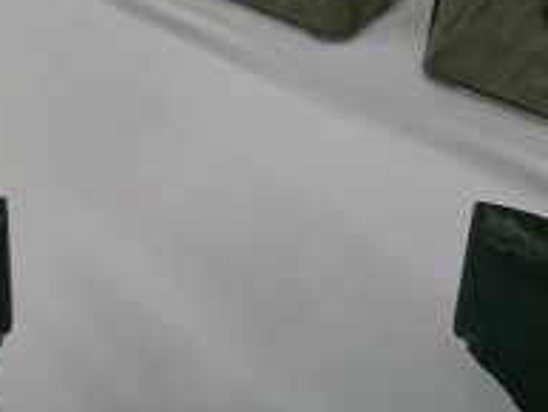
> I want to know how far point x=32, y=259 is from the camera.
Approx. 168 mm
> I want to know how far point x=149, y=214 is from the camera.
Approx. 180 mm
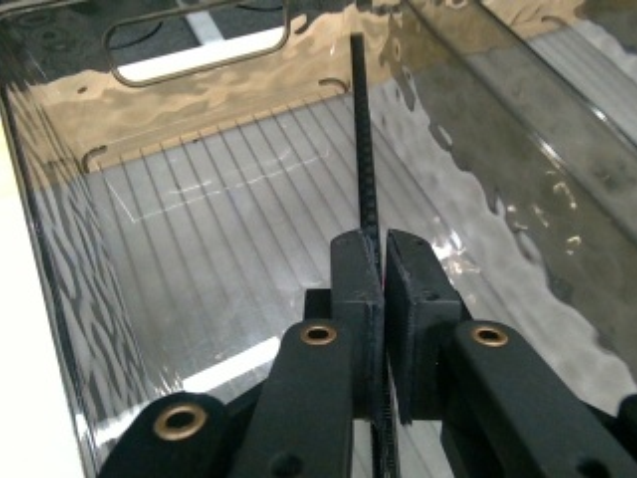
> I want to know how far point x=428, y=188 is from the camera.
Approx. 213 mm
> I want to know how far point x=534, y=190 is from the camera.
Approx. 151 mm
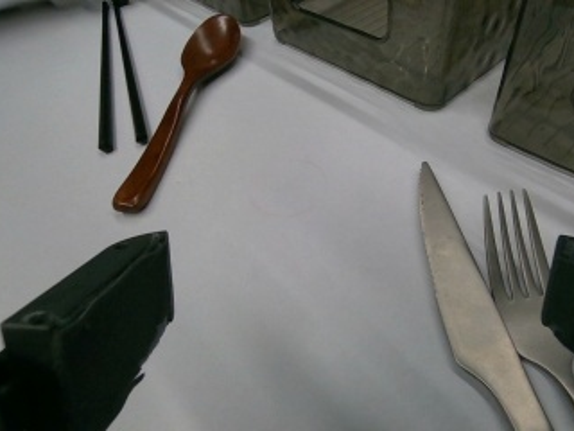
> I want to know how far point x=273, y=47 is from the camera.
Approx. 288 mm
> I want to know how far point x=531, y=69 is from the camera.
Approx. 159 mm
